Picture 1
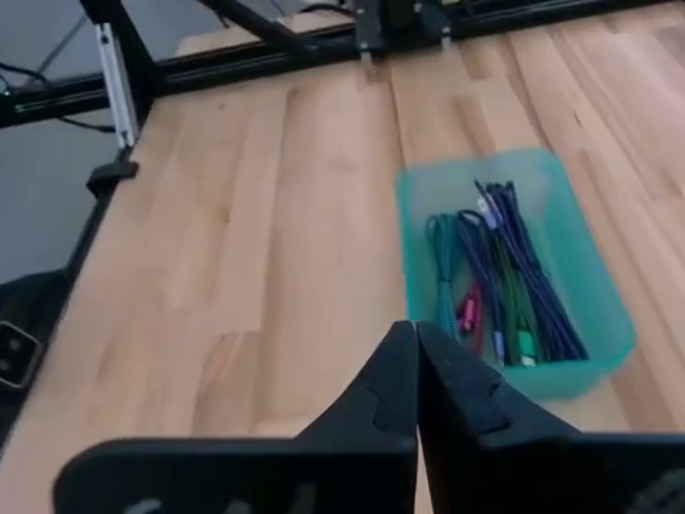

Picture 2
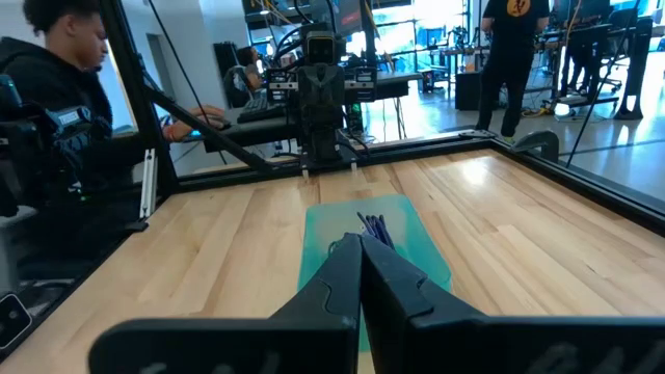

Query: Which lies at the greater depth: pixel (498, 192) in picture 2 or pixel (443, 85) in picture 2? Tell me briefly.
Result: Pixel (443, 85) in picture 2, I'd say.
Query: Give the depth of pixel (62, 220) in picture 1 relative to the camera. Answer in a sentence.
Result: I'd say 0.557 metres.
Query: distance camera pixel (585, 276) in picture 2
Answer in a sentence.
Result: It's about 0.334 metres away.
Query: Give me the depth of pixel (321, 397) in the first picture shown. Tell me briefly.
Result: About 0.327 metres.
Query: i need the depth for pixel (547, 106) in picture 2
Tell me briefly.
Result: Approximately 3.719 metres.
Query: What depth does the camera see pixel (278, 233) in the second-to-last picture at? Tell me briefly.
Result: Somewhere near 0.447 metres.
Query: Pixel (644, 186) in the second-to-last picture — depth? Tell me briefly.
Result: Estimated at 0.387 metres.
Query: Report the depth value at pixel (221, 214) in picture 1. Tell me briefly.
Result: Roughly 0.483 metres from the viewpoint.
